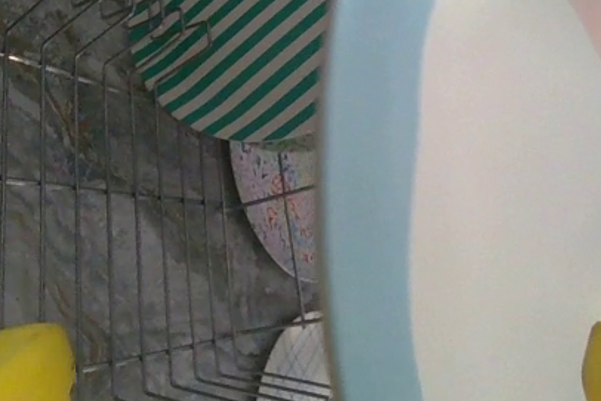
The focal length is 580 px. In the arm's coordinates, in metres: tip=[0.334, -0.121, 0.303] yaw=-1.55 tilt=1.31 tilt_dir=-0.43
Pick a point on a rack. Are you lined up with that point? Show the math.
Rack: at (96, 221)
Going straight down, the gripper lands at: (327, 355)
Gap right in the image ≈ 0.150 m, after correcting for the viewing angle (in raw pixels, the point is left of the landing spot)
Gap up in the image ≈ 0.161 m
Image right, in the arm's axes = (cos(yaw), sin(yaw)) = (cos(-1.55), sin(-1.55)) = (0.021, -1.000)
Image up, in the arm's axes = (-sin(yaw), cos(yaw)) = (1.000, 0.021)
Move = gap right * image right + gap up * image up = 0.150 * (0.021, -1.000) + 0.161 * (1.000, 0.021) = (0.164, -0.147) m
Goal = tip + move = (0.334, -0.121) + (0.164, -0.147) = (0.498, -0.268) m
Length of the move = sqrt(0.164^2 + (-0.147)^2) = 0.220 m
Lined up (within 0.02 m)? 0.220 >= 0.02, so no
